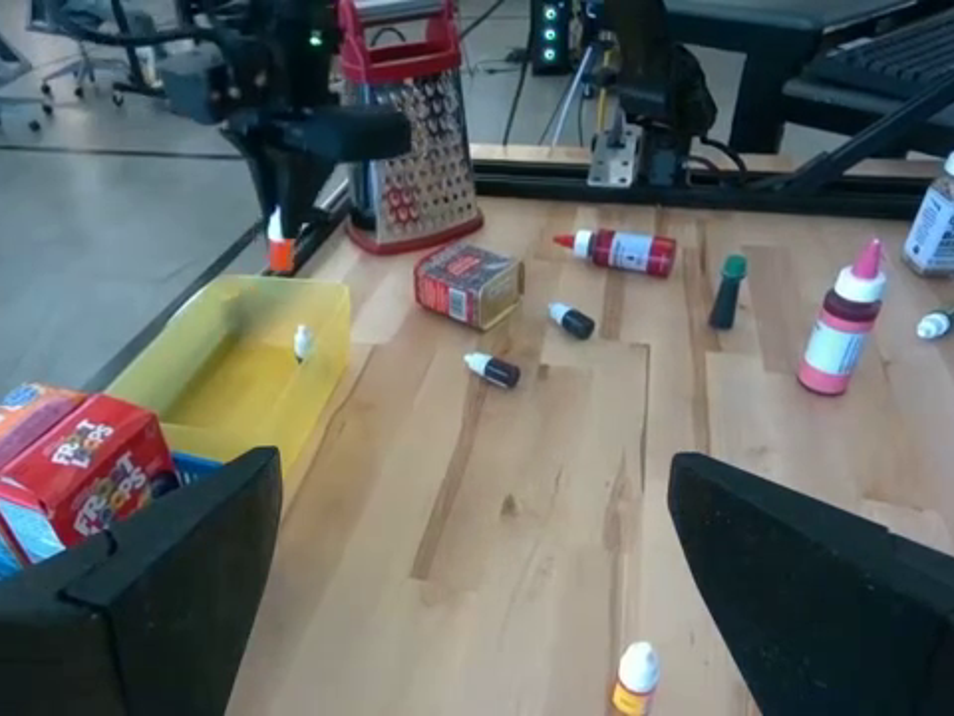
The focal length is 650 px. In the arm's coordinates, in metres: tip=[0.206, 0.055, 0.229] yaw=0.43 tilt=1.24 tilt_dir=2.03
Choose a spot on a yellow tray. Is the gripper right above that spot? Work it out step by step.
Yellow tray: at (217, 376)
Going straight down, the gripper lands: below the picture
Error right in the picture ≈ -0.183 m
Error up in the picture ≈ 0.302 m
Picture right, in the arm's axes = (cos(yaw), sin(yaw)) = (cos(0.43), sin(0.43)) = (0.909, 0.417)
Picture up, in the arm's axes = (-sin(yaw), cos(yaw)) = (-0.417, 0.909)
Move = error right × picture right + error up × picture up = -0.183 × (0.909, 0.417) + 0.302 × (-0.417, 0.909) = (-0.292, 0.198) m
Target = tip + move = (0.206, 0.055) + (-0.292, 0.198) = (-0.086, 0.253) m
Length of the move = √((-0.292)² + 0.198²) = 0.353 m
Lined up (within 0.02 m)? 0.353 ≥ 0.02, so no
